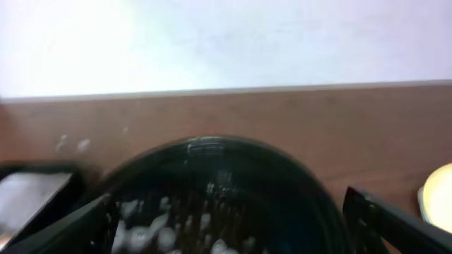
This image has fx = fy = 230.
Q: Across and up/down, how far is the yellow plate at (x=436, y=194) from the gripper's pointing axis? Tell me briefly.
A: Move 26.0 centimeters to the right and 12.1 centimeters down.
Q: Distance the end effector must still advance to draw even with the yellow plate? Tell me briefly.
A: It's 14.9 centimeters.
